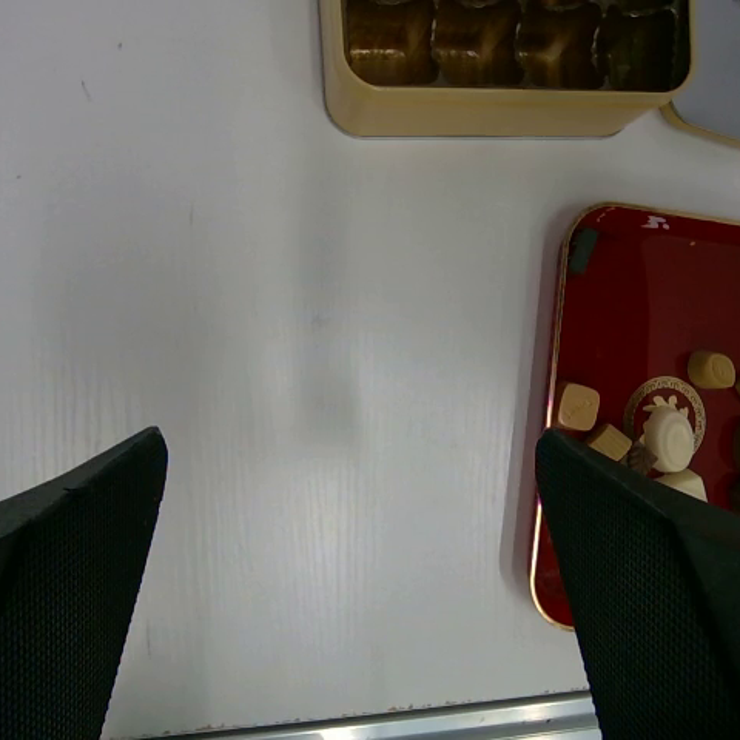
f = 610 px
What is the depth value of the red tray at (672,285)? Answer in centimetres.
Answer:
It's about 35.8cm away.
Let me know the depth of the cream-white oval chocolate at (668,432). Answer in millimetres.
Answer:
I'd say 345mm.
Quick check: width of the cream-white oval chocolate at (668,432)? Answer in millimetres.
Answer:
27mm or so.
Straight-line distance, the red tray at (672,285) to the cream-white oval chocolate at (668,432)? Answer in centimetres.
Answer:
About 8.7cm.
